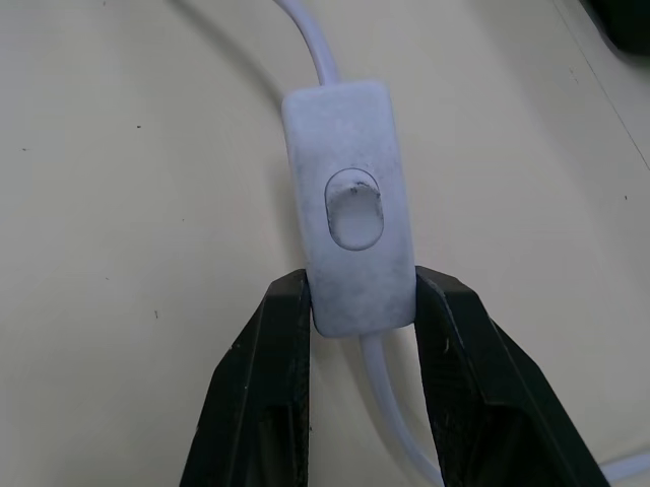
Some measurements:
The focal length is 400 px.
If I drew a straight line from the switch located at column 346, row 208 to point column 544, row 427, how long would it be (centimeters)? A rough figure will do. 5 centimeters
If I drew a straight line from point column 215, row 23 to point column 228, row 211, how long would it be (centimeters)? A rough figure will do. 7 centimeters
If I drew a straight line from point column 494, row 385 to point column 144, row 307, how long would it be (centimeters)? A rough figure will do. 9 centimeters
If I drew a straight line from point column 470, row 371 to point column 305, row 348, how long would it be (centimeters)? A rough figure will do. 3 centimeters
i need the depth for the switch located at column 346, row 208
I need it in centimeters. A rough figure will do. 8 centimeters
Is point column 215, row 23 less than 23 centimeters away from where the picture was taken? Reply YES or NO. YES
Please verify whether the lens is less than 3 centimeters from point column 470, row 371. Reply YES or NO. NO
